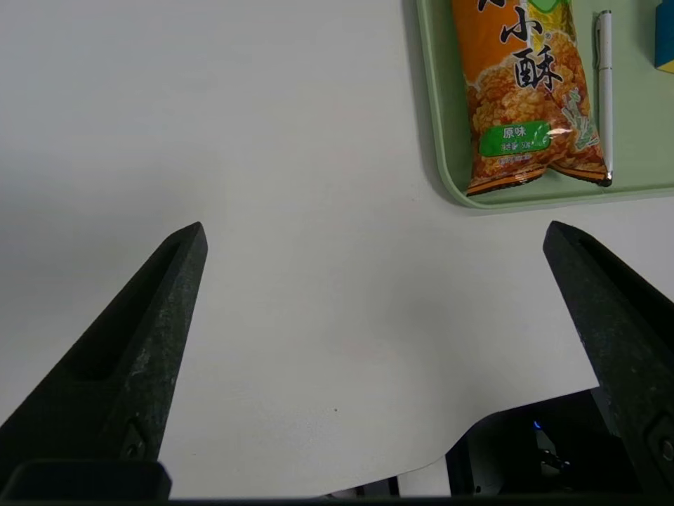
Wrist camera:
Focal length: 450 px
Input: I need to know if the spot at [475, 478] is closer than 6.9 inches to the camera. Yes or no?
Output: No
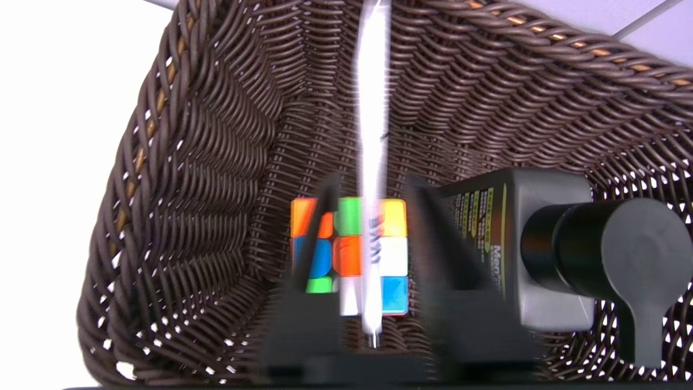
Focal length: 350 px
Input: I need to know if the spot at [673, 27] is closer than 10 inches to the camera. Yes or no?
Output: Yes
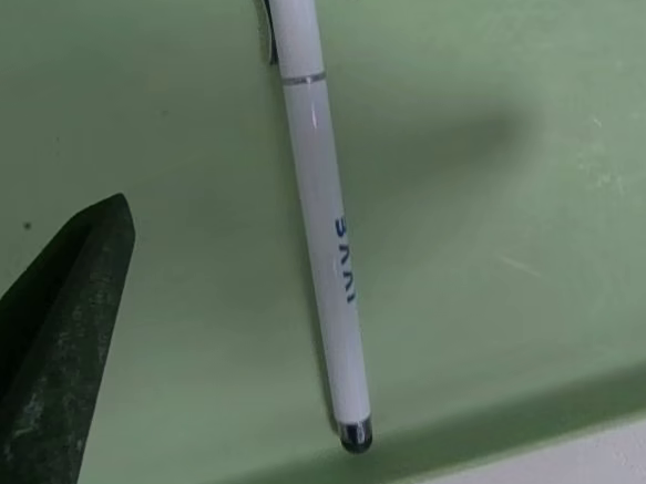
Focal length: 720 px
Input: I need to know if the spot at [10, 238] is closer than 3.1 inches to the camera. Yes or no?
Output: No
